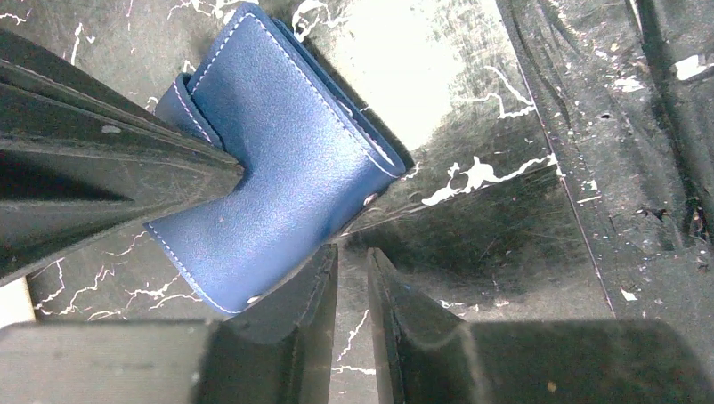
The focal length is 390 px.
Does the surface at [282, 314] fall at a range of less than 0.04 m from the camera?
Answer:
No.
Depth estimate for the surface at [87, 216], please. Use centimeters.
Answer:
About 11.7 cm from the camera.
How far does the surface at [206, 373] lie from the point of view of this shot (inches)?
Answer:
Approximately 1.3 in.
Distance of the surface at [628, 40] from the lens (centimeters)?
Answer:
Looks like 11.4 cm.
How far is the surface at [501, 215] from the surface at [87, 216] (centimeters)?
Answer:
Just about 13.3 cm.
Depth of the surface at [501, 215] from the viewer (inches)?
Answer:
Somewhere near 5.1 in.
